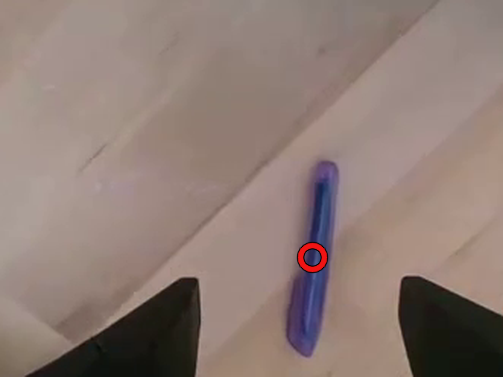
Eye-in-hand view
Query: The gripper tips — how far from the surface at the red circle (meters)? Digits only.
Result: 0.107
